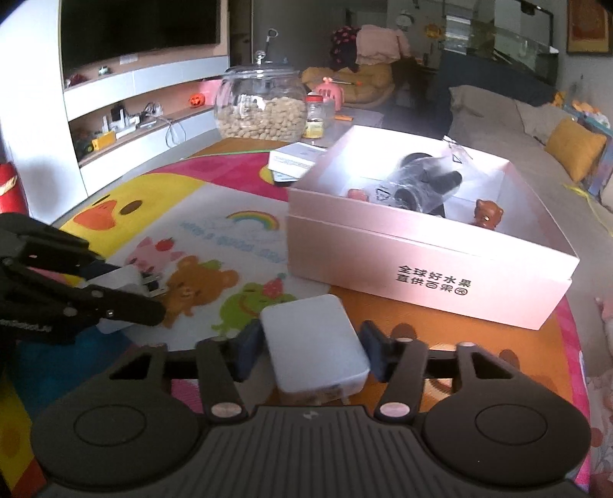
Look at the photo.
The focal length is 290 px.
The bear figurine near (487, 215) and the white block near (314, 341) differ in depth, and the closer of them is the white block.
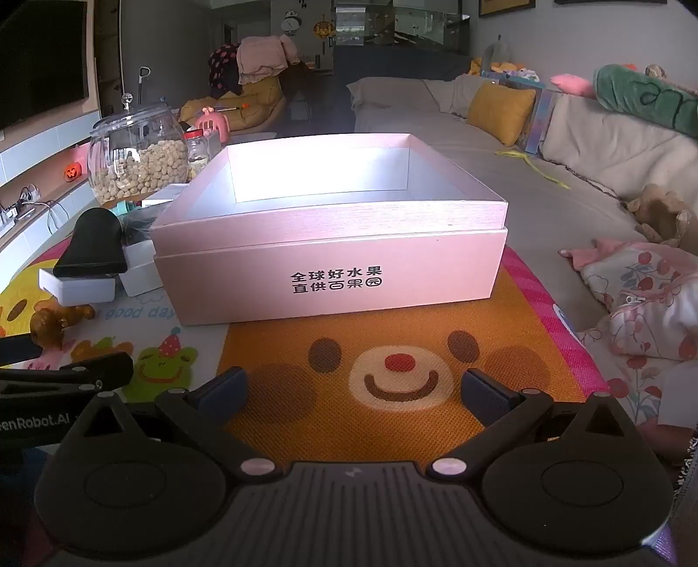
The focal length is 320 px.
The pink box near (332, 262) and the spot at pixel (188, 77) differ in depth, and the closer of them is the pink box near (332, 262).
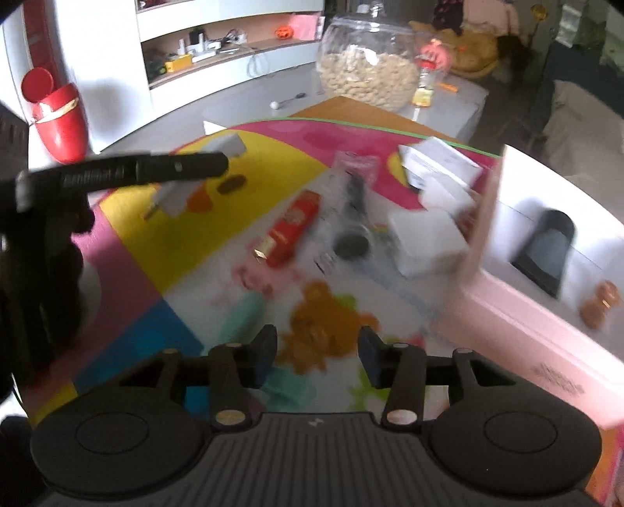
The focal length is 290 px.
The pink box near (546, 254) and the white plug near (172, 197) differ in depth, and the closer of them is the white plug.
